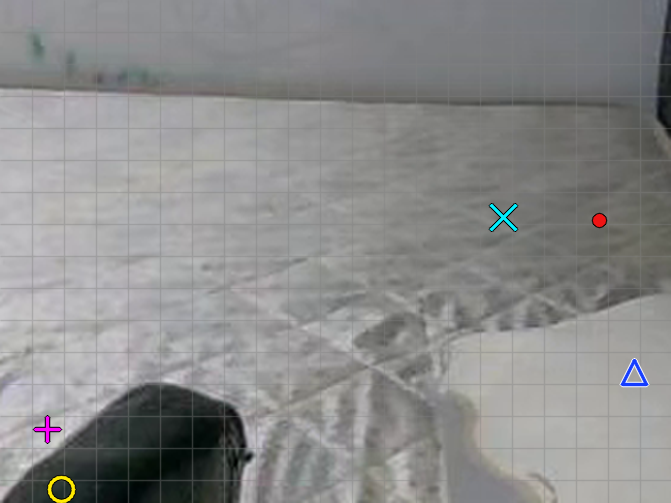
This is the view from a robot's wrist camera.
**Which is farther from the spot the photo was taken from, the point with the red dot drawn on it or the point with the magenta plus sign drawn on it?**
the point with the red dot drawn on it

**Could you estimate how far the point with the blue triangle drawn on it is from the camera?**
49.4 centimeters

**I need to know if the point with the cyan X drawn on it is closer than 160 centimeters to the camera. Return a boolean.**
true

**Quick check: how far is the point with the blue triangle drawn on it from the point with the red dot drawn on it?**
52.9 centimeters

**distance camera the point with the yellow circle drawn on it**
7.7 centimeters

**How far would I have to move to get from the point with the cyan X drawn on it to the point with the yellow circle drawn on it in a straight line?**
95.9 centimeters

